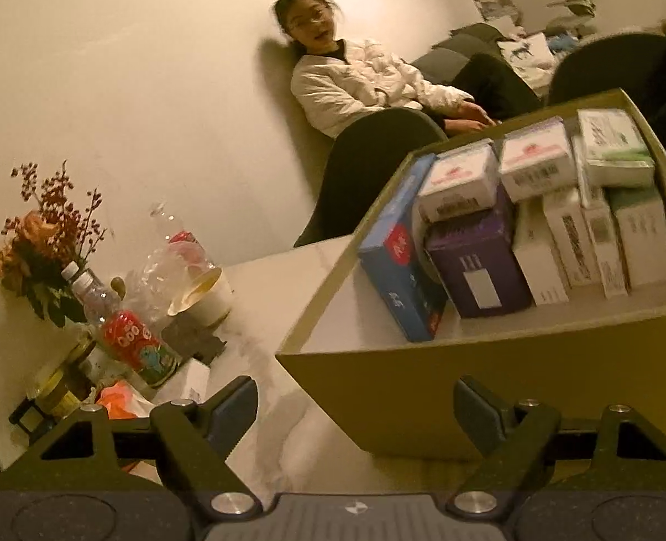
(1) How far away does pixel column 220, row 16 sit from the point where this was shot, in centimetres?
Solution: 115 cm from the camera.
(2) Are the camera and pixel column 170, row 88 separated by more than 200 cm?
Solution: No.
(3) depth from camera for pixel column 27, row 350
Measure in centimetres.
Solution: 59 cm or so.
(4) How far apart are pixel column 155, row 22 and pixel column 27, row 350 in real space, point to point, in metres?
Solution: The distance is about 0.93 m.
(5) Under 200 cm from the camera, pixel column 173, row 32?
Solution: Yes.
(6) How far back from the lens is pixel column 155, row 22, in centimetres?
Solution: I'd estimate 96 cm.
